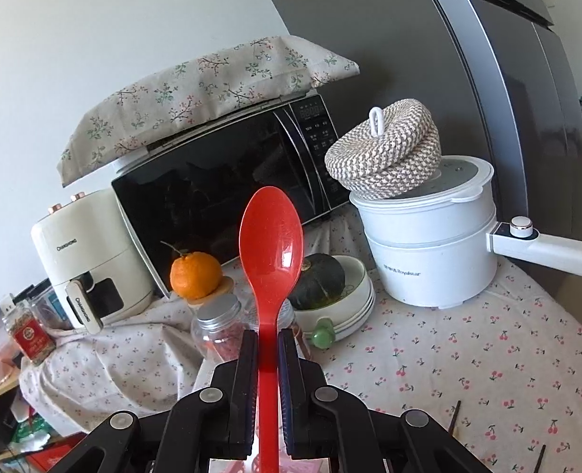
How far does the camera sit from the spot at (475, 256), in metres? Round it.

Close to 0.34 m.

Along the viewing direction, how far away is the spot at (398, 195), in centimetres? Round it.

Roughly 36 cm.

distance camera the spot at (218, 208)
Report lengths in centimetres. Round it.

Around 53 cm.

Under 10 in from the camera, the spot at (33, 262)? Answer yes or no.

no

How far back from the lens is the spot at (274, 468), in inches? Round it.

Around 4 in.

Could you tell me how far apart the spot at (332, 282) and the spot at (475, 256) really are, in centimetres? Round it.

Around 21 cm.

